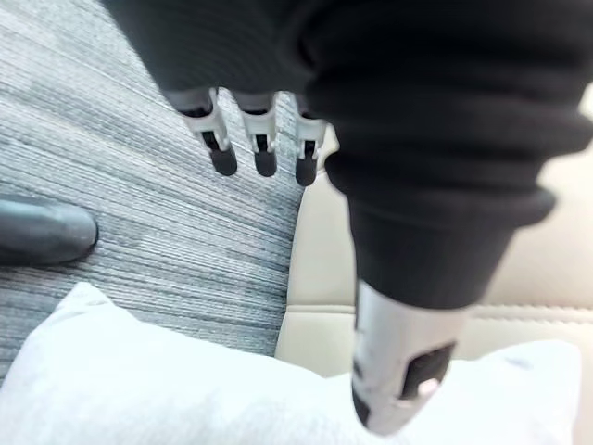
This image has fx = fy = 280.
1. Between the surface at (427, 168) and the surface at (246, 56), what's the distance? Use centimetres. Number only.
4.7
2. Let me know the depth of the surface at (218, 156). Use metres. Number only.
0.167
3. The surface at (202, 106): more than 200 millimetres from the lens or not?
Nope.
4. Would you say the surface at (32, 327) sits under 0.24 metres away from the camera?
Nope.
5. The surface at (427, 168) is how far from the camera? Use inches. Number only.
1.8
